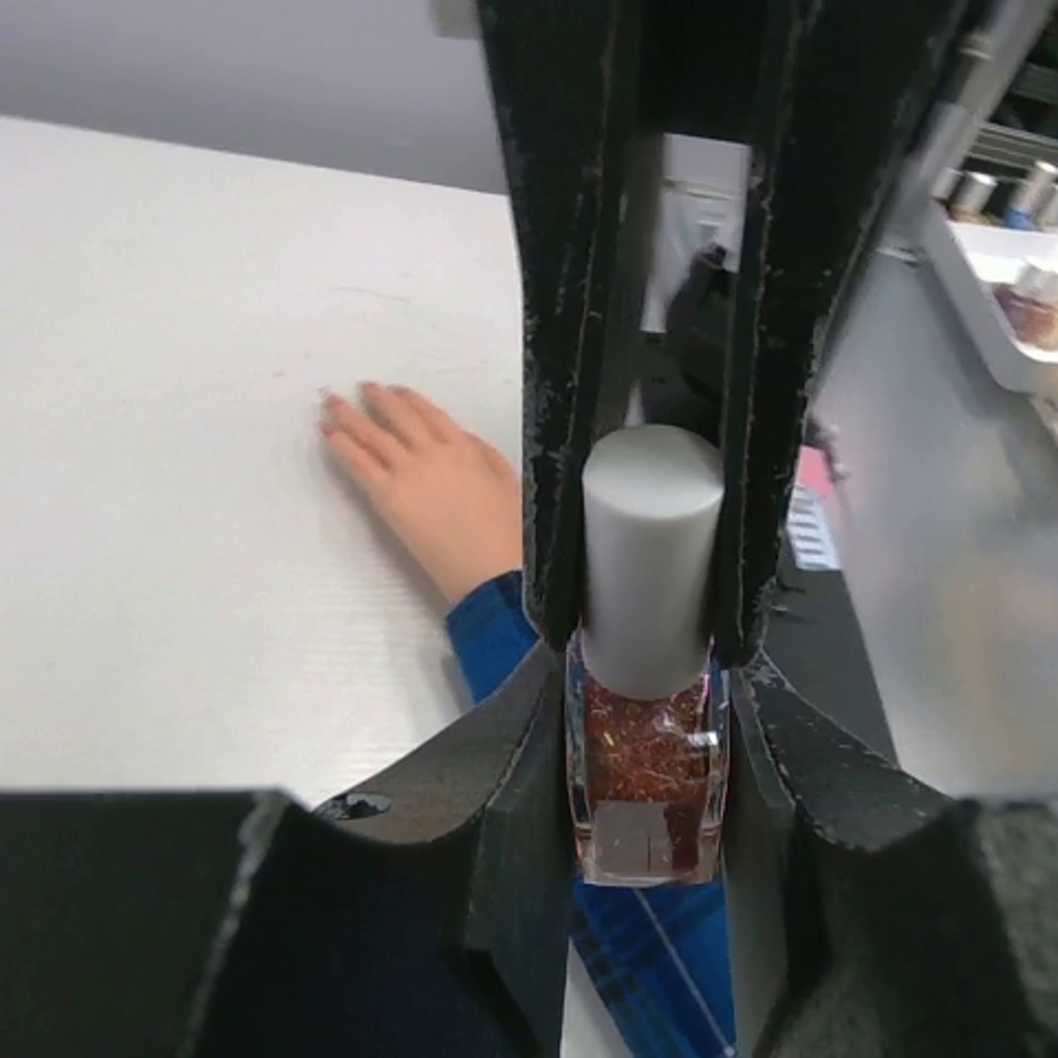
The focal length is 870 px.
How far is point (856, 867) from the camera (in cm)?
4.4
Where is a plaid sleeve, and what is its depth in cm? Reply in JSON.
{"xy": [651, 946], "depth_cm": 35.5}
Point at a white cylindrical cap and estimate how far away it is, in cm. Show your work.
Pixel: (651, 479)
Edges: (587, 562), (710, 562)
Size in the image = 710 − 587 = 123 px
True size ≈ 1.3 cm
Distance from the camera = focal length × true size / size in the image = 870 × 1.3 / 123 = 9.2 cm
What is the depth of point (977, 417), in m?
0.69
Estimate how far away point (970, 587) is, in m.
0.58
